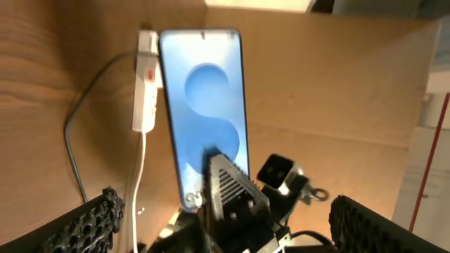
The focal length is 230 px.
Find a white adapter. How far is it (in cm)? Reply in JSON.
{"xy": [149, 80], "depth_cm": 44.3}
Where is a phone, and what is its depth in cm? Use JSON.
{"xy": [200, 53], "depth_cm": 18.7}
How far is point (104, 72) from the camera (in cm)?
37.1
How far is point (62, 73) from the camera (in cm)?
29.4
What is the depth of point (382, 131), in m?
0.756
